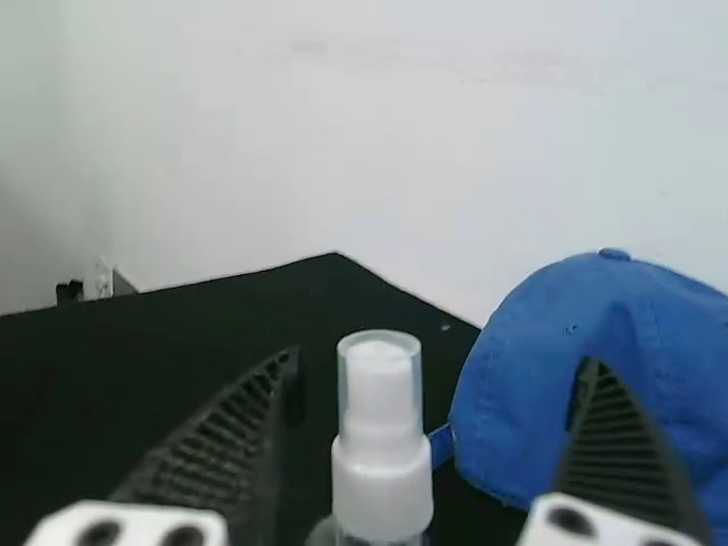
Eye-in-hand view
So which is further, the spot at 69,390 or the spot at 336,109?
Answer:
The spot at 336,109
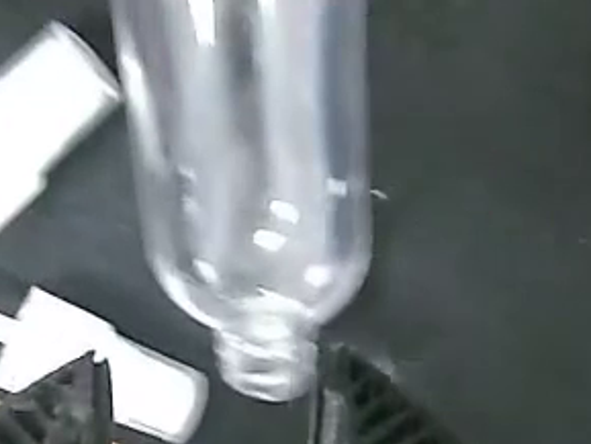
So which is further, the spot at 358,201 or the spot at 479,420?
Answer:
The spot at 479,420
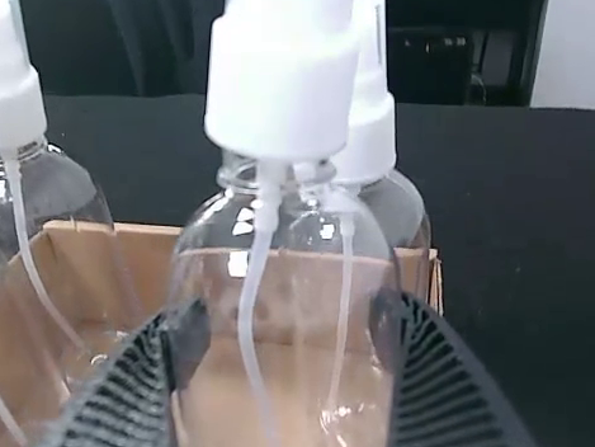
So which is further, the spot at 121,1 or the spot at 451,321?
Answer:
The spot at 121,1
